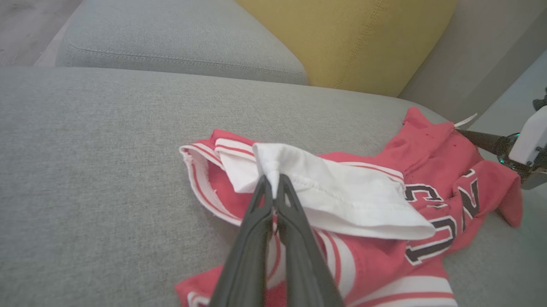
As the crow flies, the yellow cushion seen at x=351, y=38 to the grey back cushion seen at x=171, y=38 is 41.5 centimetres.
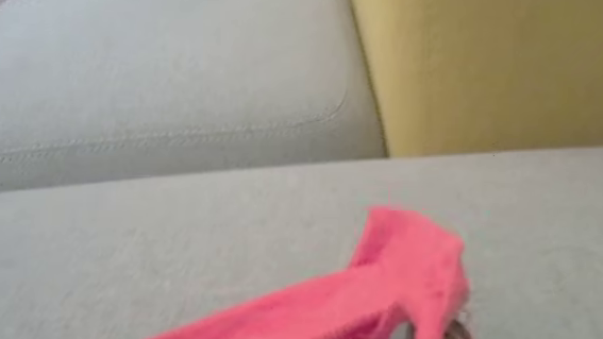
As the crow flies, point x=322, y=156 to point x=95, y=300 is 30.8 centimetres.
